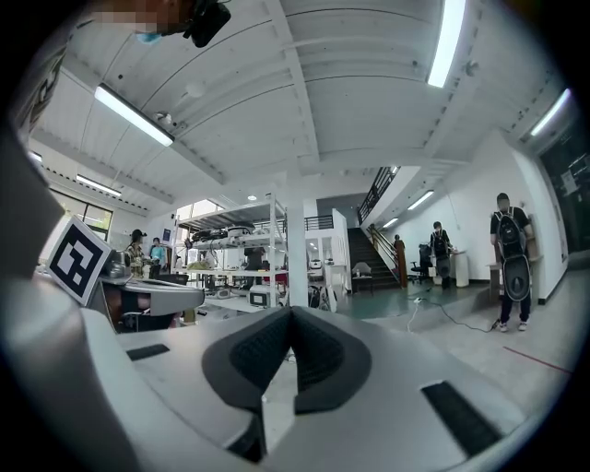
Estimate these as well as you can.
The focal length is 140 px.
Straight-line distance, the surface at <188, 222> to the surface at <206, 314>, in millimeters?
Best guess: 1379mm.
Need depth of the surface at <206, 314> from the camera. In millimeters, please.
The depth is 1453mm.
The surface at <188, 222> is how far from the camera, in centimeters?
185.9cm from the camera.
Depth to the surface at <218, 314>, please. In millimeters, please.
Close to 1523mm.
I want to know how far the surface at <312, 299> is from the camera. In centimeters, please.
184.7cm or so.
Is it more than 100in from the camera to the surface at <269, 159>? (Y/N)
N.
